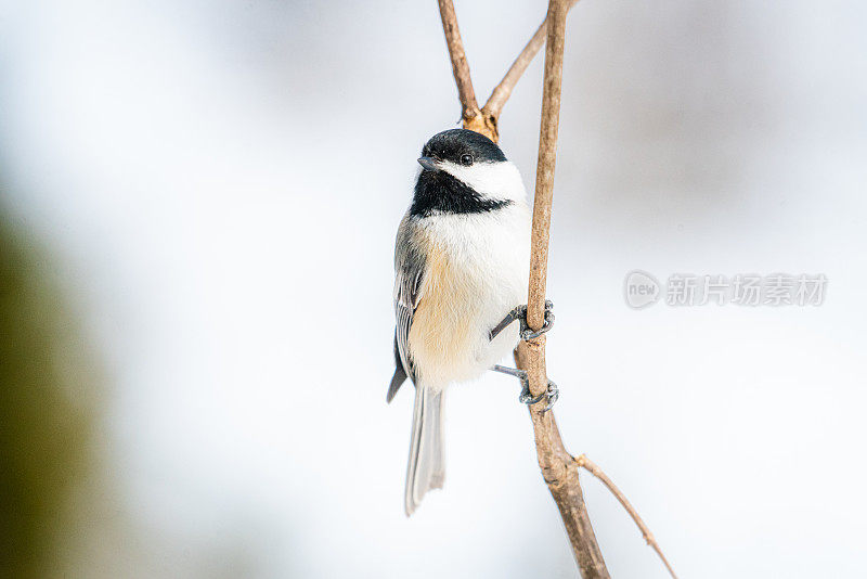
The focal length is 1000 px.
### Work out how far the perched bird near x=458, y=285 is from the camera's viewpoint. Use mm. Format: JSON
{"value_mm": 304}

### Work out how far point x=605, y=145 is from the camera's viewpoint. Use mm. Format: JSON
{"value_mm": 383}

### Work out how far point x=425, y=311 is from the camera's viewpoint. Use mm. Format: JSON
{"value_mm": 315}

